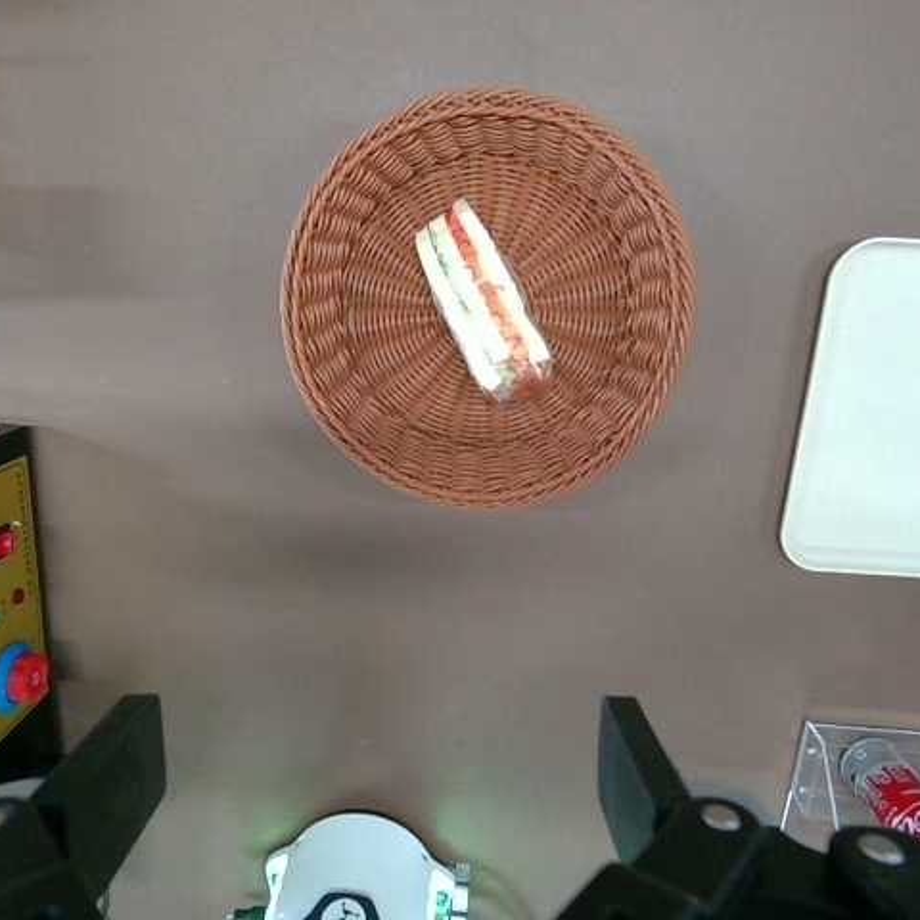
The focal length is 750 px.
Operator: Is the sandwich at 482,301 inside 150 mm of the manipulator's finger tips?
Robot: no
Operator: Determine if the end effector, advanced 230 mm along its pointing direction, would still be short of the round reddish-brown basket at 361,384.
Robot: yes
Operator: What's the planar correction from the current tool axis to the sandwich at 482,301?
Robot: right: 40 mm; up: 107 mm
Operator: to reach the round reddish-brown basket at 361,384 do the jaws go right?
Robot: no
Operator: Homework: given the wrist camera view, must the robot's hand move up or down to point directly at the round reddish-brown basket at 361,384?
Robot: up
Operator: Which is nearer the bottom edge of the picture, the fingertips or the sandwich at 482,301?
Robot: the fingertips
